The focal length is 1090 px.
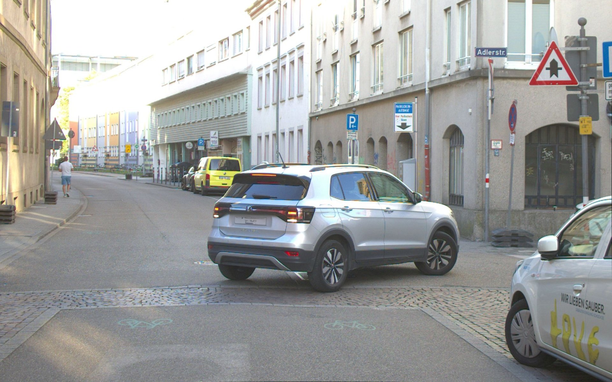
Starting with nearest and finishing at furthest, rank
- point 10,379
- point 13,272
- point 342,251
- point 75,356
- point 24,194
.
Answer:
point 10,379 < point 75,356 < point 342,251 < point 13,272 < point 24,194

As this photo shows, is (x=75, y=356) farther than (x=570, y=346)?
Yes

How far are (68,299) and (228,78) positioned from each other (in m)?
53.4

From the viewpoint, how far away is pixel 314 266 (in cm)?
1324

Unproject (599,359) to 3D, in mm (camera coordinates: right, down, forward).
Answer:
(2012, 1164, 7429)

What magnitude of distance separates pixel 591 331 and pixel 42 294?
26.4 ft

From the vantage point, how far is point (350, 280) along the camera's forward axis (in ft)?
44.8

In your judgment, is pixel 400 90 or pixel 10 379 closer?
pixel 10 379

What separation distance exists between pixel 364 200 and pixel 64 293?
3934mm

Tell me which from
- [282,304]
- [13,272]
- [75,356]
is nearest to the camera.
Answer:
[75,356]

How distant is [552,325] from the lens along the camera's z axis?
837 cm

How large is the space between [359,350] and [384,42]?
24.8m

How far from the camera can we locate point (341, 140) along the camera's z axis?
40.4 meters

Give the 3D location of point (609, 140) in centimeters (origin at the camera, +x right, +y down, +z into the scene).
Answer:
(657, -100, 2346)

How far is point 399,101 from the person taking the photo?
31.4 metres

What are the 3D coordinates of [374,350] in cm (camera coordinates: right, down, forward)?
(59, 138, 926)

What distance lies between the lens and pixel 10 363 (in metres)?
8.72

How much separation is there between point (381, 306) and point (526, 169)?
456 inches

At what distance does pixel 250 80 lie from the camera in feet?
202

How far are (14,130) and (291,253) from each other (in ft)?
51.2

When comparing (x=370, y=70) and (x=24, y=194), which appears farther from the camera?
(x=370, y=70)

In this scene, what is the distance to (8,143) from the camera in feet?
89.7

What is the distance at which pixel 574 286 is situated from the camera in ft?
26.1
